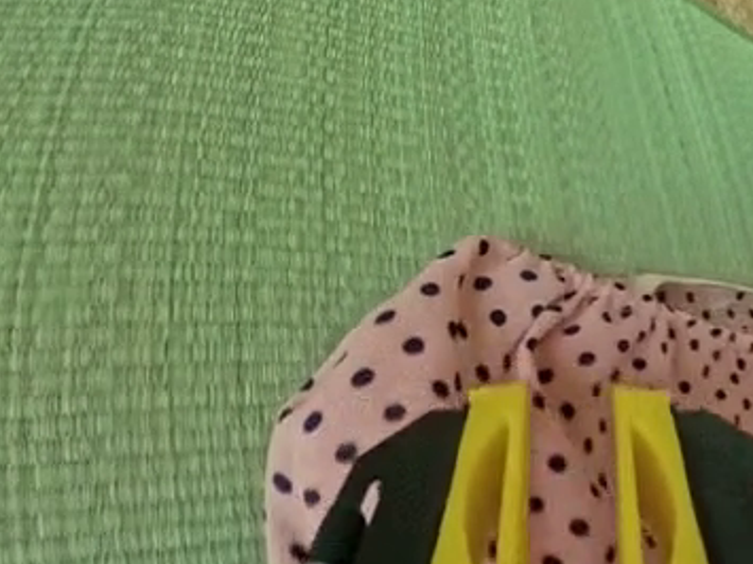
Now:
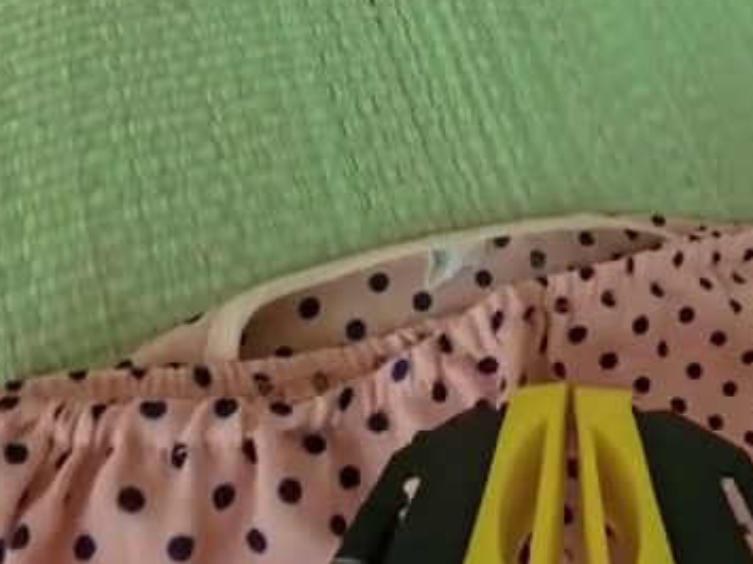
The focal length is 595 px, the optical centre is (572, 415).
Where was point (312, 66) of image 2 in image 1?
[647, 152]
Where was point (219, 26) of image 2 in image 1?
[600, 104]
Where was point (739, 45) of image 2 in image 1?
out of view
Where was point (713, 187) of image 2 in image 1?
out of view
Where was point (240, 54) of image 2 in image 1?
[612, 126]
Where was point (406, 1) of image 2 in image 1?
[686, 132]
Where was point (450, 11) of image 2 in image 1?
[707, 148]
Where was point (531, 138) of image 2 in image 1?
[744, 238]
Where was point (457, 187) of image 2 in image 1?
[713, 251]
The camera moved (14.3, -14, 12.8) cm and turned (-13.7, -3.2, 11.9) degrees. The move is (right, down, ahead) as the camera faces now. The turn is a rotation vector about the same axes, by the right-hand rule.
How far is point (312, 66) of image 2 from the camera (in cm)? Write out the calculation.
Same point in image 1: (647, 152)
Lens distortion: too large to triangulate
Depth by eye ≈ 22.7 cm
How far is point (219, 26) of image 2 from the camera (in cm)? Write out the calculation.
Same point in image 1: (600, 104)
Lens distortion: too large to triangulate
Depth by eye ≈ 20.6 cm
